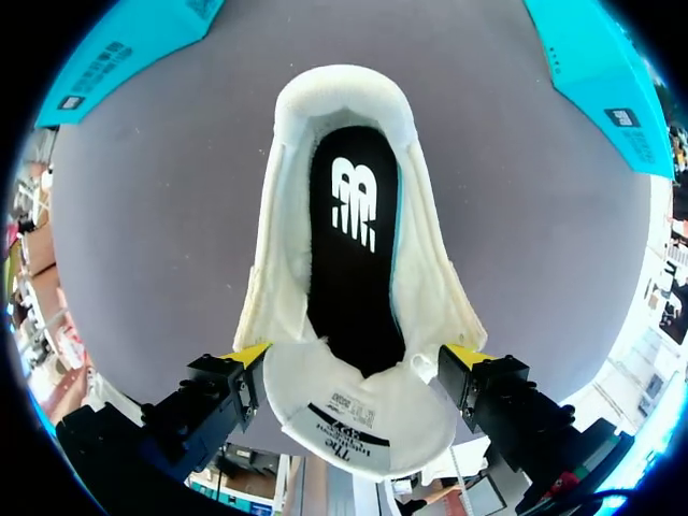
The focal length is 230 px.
which one closer to camera, pixel column 182, row 323 or pixel column 278, row 178?
Answer:
pixel column 278, row 178
i need the depth for pixel column 257, row 135
Answer:
150 millimeters
From where this photo was taken, how far away is pixel column 304, row 454?
Answer:
308 millimeters
Depth check: is pixel column 448, row 310 in front of pixel column 354, row 203 from the camera's point of view? Reply YES or NO.
Answer:
YES
Estimate the camera's range to pixel column 312, row 221.
Answer:
150 millimeters
What's the as-the-crow-flies distance from pixel column 312, row 221 to pixel column 182, row 323?
Answer:
210 millimeters
For the log: distance between pixel column 257, row 135 and pixel column 278, row 178?
Answer:
101 millimeters
